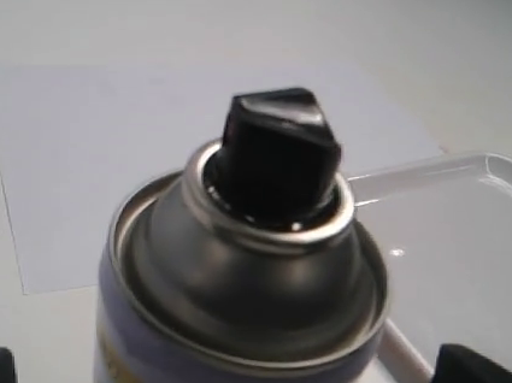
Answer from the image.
line length the paper near <83, 134> to the black nozzle near <274, 168> - 0.28 metres
true width of the black nozzle - 0.02 metres
the spray can camera distance - 0.10 metres
